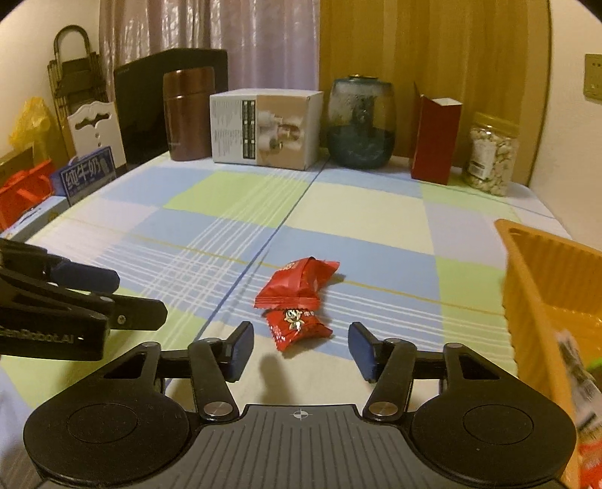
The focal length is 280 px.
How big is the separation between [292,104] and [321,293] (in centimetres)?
32.9

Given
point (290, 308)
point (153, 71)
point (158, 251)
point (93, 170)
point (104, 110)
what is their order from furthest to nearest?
1. point (104, 110)
2. point (93, 170)
3. point (153, 71)
4. point (158, 251)
5. point (290, 308)

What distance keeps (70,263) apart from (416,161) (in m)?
0.478

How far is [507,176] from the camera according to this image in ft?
1.284

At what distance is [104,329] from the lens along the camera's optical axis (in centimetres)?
10.1

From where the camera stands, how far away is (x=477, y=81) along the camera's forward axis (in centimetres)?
39.8

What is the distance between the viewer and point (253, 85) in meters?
1.271

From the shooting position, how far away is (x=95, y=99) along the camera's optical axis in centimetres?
151.6

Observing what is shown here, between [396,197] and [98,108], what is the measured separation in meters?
1.495

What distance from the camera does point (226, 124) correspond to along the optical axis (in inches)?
17.73

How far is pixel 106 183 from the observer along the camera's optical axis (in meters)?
0.765

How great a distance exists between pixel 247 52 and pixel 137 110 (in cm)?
79.9

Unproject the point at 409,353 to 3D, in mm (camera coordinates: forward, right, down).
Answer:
(84, 36, 31)

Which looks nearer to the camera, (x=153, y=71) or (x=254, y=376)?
(x=254, y=376)

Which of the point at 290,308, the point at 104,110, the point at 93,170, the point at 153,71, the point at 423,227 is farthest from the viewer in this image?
the point at 104,110

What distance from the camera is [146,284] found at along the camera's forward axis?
9.26 inches

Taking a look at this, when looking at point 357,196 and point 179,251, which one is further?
point 357,196

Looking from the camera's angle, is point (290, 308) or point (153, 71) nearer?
point (290, 308)

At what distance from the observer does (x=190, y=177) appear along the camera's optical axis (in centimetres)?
44.6

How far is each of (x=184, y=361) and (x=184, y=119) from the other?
0.537 meters

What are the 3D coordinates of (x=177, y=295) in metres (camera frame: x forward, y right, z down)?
(0.227, -0.106, 0.030)

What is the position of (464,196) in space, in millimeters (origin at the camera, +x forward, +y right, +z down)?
(399, 270, -105)

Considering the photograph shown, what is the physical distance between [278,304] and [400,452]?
15.8 cm
